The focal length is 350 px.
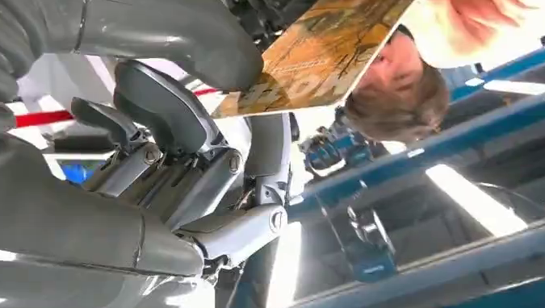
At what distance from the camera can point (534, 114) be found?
367.0 cm

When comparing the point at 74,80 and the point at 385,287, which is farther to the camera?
the point at 385,287

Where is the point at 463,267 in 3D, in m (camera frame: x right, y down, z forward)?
(1.161, 0.690, 2.195)

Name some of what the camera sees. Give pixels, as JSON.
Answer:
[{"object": "card", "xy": [316, 55]}]

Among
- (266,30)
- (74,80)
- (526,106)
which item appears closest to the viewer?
(74,80)

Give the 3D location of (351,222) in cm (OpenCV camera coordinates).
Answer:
(50.1, 43.9, 227.2)

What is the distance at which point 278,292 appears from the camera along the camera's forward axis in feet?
9.207

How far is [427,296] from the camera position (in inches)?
92.32

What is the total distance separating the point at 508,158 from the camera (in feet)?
11.421

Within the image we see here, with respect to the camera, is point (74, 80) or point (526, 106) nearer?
point (74, 80)

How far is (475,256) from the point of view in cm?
216.8

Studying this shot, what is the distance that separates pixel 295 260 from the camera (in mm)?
3255

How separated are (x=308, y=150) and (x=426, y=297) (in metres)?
1.242

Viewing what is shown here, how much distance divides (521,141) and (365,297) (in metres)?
2.481

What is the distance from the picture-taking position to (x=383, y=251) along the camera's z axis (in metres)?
2.145

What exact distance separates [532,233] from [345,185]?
227.9cm

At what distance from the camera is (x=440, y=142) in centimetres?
395.4

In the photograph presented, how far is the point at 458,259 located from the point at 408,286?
34.4cm
